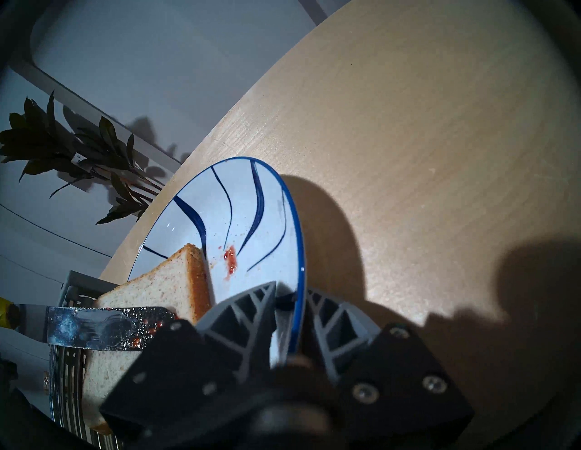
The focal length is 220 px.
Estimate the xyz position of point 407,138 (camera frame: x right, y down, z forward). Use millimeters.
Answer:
(68, -49, 117)

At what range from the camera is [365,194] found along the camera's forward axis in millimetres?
121

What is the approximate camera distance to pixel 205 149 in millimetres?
312

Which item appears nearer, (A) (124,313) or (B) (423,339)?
(B) (423,339)

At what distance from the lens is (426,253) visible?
3.53 inches

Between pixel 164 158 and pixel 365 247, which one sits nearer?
pixel 365 247

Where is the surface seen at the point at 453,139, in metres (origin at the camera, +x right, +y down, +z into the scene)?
(0.084, -0.044, 0.100)

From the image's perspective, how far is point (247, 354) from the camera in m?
0.063

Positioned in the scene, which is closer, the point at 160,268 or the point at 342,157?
the point at 342,157

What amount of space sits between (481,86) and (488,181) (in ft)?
0.212

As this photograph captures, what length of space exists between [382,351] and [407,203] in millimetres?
70

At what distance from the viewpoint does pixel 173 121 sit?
142.1 cm

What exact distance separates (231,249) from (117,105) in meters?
1.695

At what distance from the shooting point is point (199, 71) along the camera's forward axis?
1251 mm

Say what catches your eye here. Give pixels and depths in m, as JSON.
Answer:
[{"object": "plate", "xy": [220, 200], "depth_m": 0.171}]

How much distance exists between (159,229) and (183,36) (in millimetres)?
1501

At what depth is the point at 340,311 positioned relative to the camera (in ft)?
0.274

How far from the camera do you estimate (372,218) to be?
0.369 ft
